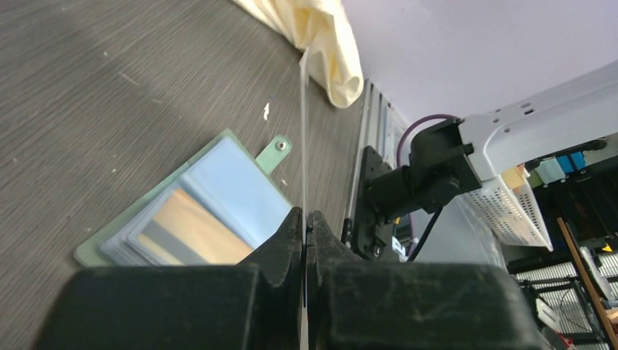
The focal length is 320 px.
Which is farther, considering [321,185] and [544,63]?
[544,63]

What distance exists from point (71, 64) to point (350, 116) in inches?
15.16

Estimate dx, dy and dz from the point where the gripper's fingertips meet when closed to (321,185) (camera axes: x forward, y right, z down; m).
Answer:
(0.237, 0.018, -0.007)

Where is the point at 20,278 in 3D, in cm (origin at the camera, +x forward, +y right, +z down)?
(16.2, -15.0, 5.3)

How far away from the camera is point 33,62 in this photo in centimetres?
20.9

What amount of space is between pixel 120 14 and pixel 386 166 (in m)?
0.401

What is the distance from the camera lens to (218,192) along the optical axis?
0.828ft

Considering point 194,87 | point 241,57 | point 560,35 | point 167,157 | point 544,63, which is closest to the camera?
point 167,157

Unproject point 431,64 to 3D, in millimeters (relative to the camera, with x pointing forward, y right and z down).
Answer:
(611, 240, -219)

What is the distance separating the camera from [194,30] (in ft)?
1.109

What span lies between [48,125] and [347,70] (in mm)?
349

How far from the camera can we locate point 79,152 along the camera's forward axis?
0.680 ft

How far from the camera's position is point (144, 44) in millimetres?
282

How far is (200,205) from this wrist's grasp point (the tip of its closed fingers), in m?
0.119

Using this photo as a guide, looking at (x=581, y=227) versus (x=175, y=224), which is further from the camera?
(x=581, y=227)

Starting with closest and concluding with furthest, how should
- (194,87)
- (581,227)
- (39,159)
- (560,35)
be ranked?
(39,159) → (194,87) → (560,35) → (581,227)

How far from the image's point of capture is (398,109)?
69.3cm

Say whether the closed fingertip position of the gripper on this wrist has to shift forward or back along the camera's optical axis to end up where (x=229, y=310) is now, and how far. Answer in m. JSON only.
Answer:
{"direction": "back", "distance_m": 0.119}

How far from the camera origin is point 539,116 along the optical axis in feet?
0.983

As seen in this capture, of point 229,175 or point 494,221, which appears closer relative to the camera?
point 229,175

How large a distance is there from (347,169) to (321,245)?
0.360 m

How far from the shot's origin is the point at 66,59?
0.226 meters

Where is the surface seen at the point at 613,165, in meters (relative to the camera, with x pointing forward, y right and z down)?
(3.396, 3.316, -0.130)

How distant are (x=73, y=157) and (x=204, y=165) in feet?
0.279

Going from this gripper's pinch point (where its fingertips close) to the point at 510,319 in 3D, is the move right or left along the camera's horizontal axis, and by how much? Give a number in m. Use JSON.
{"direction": "right", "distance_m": 0.022}

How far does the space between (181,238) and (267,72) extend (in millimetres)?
262

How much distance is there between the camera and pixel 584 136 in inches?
11.52
